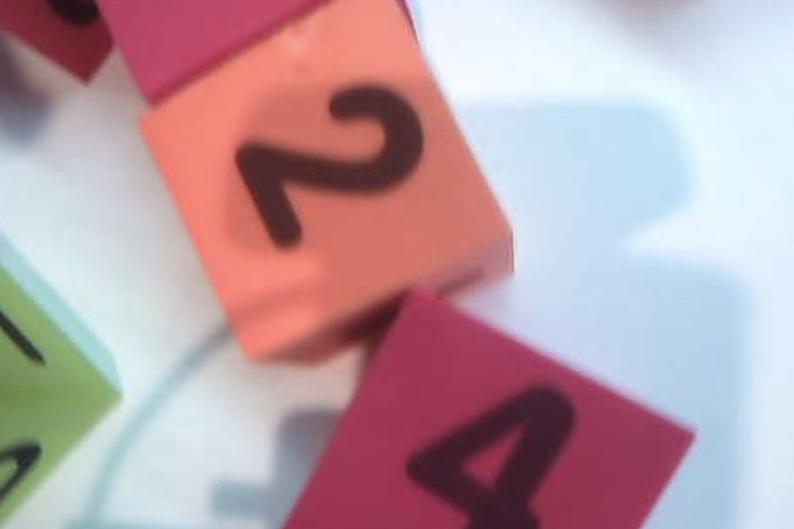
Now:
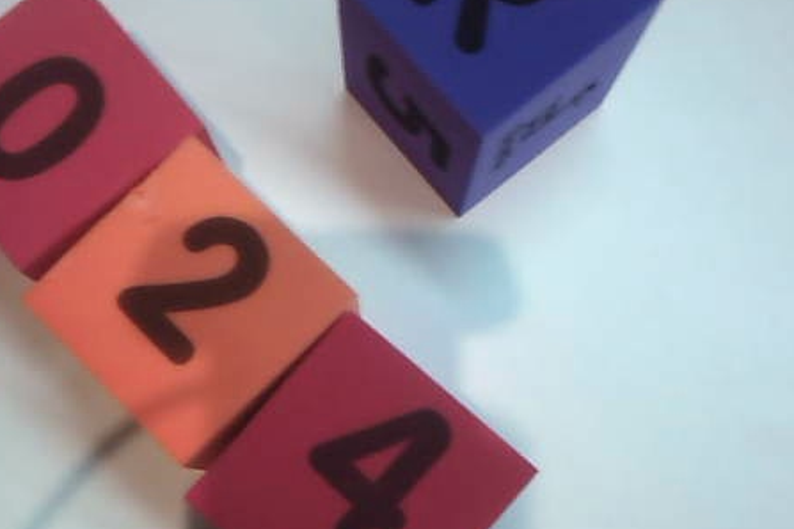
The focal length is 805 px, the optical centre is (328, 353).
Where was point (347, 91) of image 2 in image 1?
out of view
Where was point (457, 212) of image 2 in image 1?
out of view
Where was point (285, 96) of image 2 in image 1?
out of view
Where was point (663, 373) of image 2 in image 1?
out of view
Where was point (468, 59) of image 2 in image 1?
out of view
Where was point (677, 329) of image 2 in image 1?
out of view
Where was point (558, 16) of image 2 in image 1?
out of view
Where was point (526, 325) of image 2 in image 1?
out of view
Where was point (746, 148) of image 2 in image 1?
out of view
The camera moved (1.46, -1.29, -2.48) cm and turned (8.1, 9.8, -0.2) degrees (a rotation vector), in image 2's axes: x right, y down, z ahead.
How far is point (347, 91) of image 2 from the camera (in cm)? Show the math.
Match in image 1: out of view, so can't triangulate
Estimated depth ~ 22.6 cm
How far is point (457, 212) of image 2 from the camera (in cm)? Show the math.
Match in image 1: out of view, so can't triangulate
Estimated depth ~ 21.6 cm
